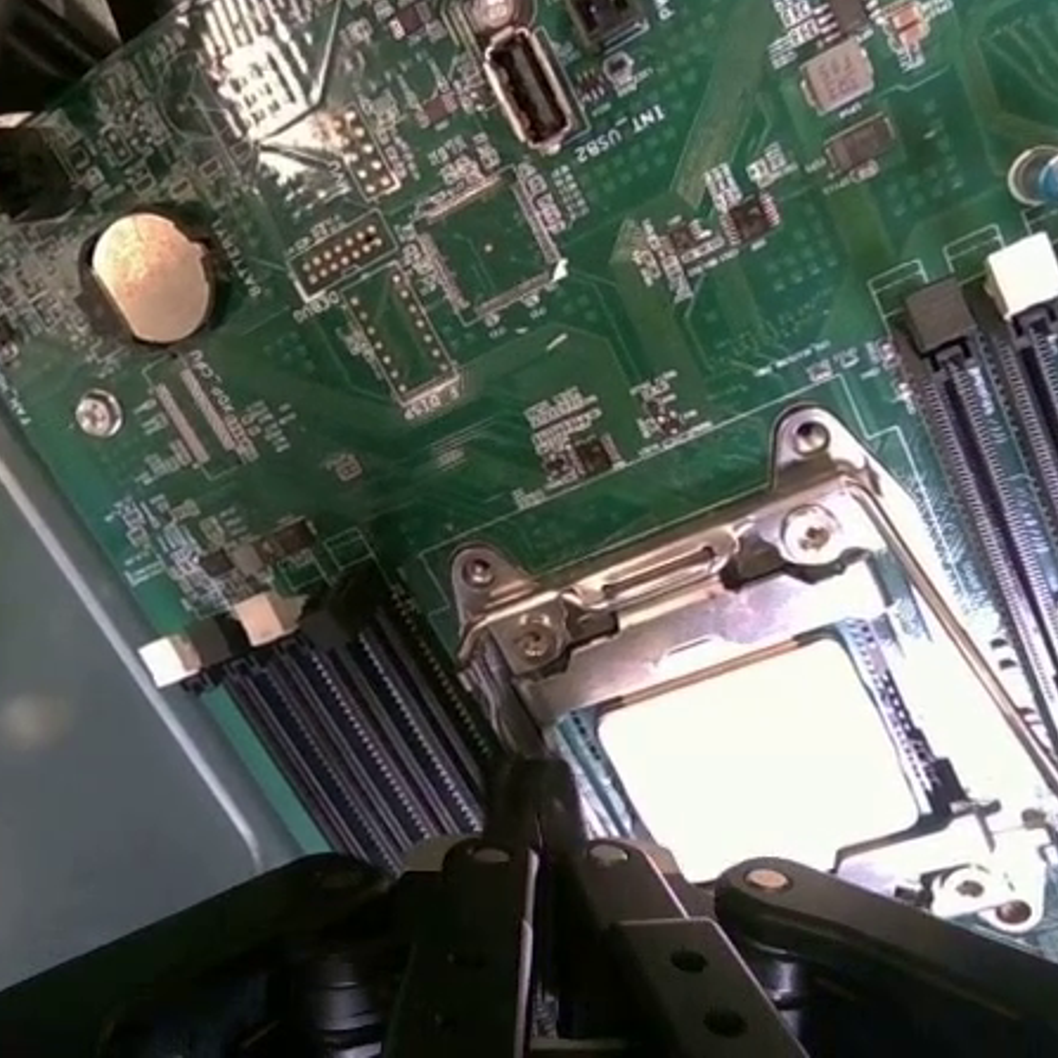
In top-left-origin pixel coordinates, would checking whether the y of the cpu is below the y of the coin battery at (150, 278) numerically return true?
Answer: No.
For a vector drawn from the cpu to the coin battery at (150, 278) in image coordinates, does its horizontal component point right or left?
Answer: Left.
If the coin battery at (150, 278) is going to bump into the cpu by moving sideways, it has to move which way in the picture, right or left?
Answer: Right.
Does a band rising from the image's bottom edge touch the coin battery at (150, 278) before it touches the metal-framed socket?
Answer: No.
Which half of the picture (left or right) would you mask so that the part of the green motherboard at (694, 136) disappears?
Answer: Right.
